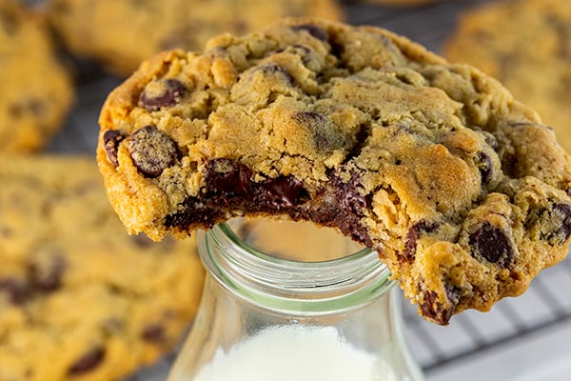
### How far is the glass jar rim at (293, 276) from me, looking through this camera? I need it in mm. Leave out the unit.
299

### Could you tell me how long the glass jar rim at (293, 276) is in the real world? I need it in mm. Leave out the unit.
48

